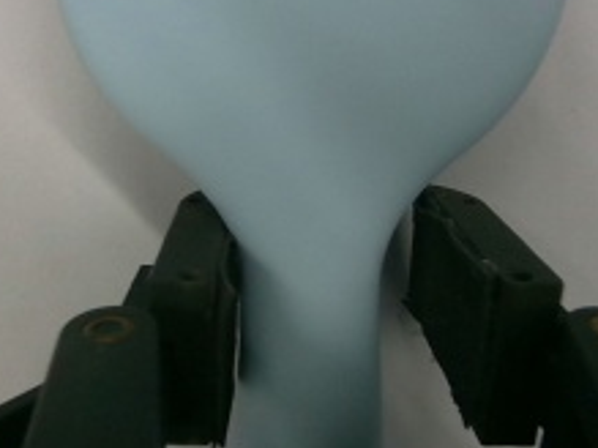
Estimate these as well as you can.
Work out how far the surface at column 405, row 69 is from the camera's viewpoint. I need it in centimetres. 6.9 centimeters.
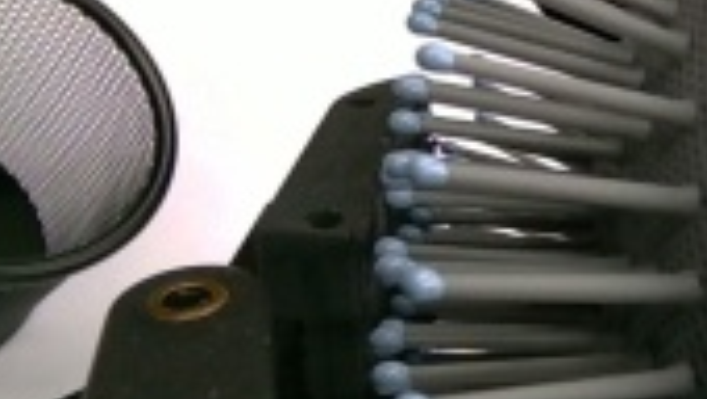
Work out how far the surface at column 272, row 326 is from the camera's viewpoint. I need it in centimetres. 7.8 centimeters.
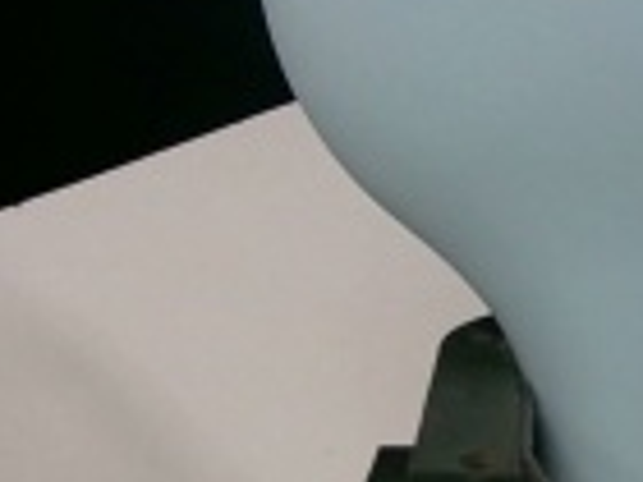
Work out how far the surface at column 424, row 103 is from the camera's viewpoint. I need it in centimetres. 8.4 centimeters.
